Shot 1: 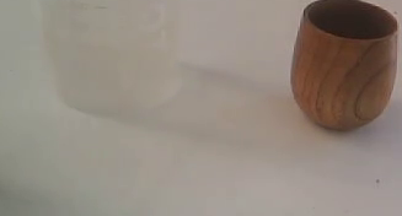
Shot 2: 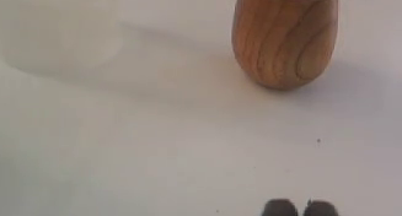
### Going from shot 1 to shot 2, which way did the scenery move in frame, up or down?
up

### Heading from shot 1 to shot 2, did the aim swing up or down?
down

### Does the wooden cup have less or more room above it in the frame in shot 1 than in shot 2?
more

